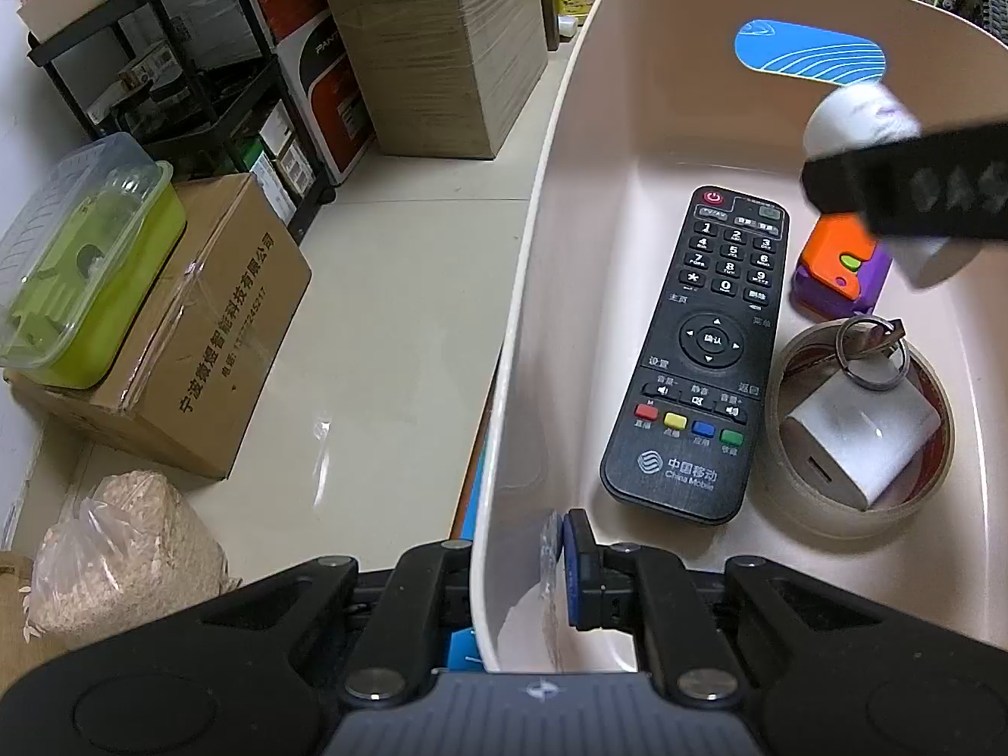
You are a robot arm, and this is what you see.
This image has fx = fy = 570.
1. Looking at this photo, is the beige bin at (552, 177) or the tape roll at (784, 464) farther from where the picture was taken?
the tape roll
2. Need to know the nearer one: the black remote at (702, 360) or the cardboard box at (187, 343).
the black remote
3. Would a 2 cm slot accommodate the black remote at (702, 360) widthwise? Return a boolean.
false
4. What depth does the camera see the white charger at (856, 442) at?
17.7 cm
